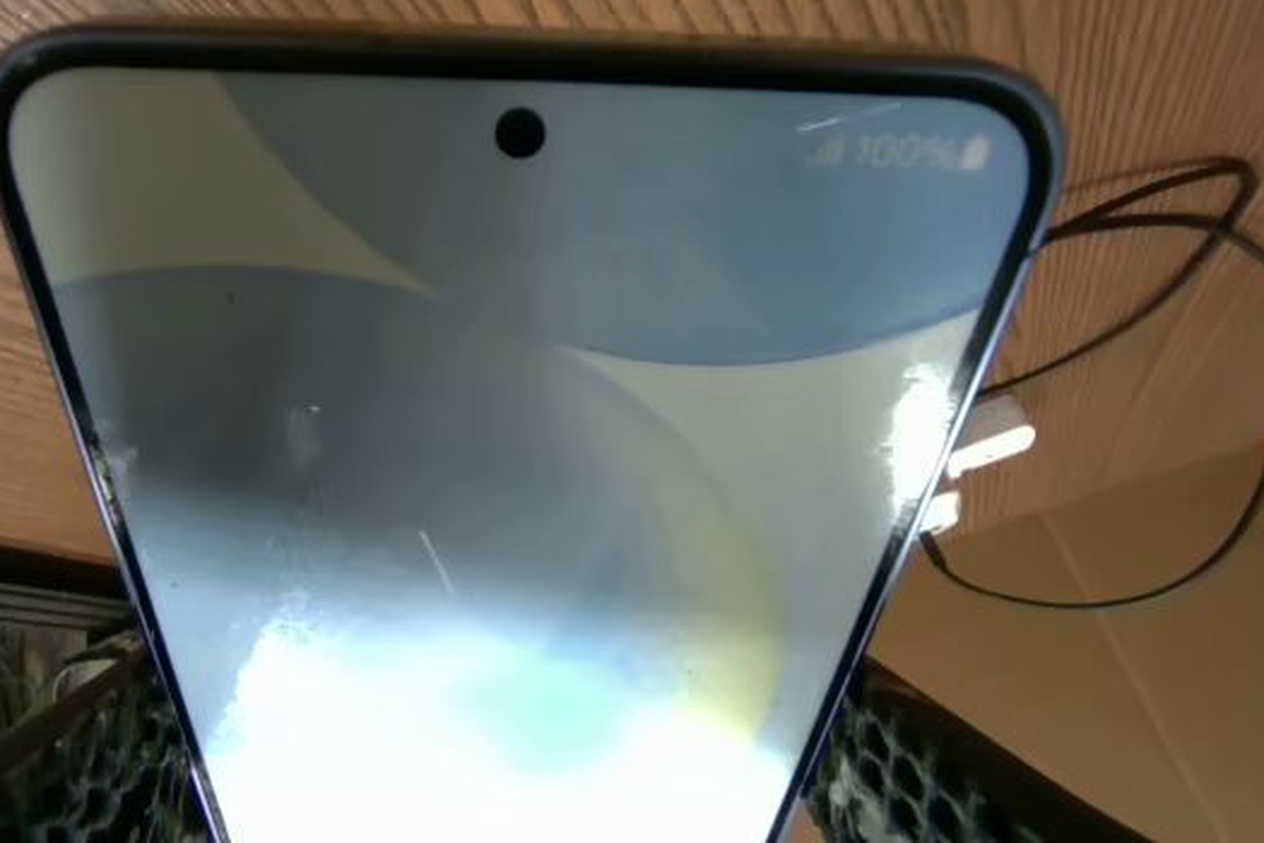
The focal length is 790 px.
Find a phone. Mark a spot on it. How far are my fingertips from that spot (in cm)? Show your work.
Where the fingertips would meet: at (509, 687), depth ≈ 9.5 cm
Phone: at (523, 311), depth ≈ 6.3 cm
Forward = object depth - fingertip depth = 6.3 - 9.5 = -3.2 cm
Right of the fingertips ≈ 0.1 cm
Down from the fingertips ≈ -4.2 cm
Straight-line distance = √(forward² + right² + down²) = √((-3.2)² + 0.1² + (-4.2)²) = 5.3 cm
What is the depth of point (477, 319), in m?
0.063
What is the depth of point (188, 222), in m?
0.059
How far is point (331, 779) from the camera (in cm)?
9.5
